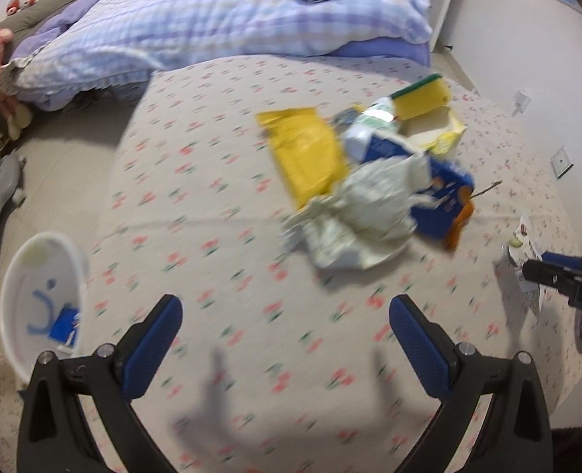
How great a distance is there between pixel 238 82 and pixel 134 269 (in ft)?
0.872

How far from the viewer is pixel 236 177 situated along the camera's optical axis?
21.1 centimetres

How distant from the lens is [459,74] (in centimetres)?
113.1

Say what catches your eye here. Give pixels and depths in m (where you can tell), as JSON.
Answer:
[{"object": "blue box", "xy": [443, 199], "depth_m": 0.161}, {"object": "yellow bag", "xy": [306, 152], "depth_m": 0.210}, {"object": "white bin", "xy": [41, 296]}, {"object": "yellow sponge", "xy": [422, 97], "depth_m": 0.182}, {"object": "blue wrapper", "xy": [64, 324]}, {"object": "open yellow box", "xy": [435, 130]}]

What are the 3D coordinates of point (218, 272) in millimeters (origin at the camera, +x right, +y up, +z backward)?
(-52, -26, -173)

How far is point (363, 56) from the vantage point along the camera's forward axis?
329 millimetres

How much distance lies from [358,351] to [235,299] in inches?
3.69

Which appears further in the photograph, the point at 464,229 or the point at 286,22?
the point at 286,22

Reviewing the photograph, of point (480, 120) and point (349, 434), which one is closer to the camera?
point (349, 434)

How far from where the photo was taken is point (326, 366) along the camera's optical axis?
0.150 m

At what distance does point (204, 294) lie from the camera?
165 millimetres

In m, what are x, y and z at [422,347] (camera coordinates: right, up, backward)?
(0.048, -0.041, -0.074)

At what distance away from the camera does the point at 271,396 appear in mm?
138

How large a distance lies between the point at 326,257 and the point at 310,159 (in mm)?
95

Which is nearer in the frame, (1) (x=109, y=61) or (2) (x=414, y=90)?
(2) (x=414, y=90)

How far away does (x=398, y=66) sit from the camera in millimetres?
321

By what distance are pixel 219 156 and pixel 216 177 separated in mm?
27

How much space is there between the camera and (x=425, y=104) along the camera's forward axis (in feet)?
0.609
